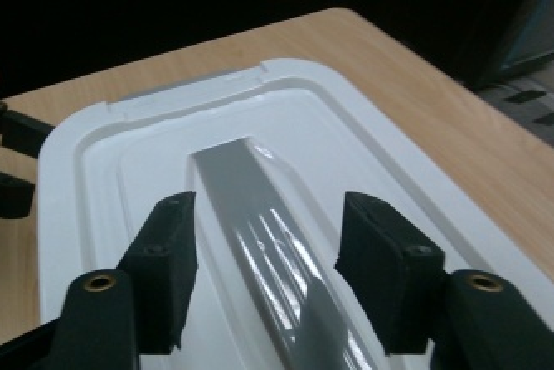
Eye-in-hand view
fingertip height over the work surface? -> around 160 mm
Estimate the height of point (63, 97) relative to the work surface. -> around 0 mm
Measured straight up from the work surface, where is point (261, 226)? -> around 102 mm
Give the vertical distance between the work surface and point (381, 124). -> around 125 mm
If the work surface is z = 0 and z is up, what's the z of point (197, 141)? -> around 114 mm
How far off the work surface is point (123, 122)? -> around 125 mm
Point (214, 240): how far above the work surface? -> around 98 mm
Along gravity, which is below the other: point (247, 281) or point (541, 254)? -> point (541, 254)
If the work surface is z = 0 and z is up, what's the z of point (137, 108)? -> around 126 mm
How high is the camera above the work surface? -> around 254 mm
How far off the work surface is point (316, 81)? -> around 125 mm
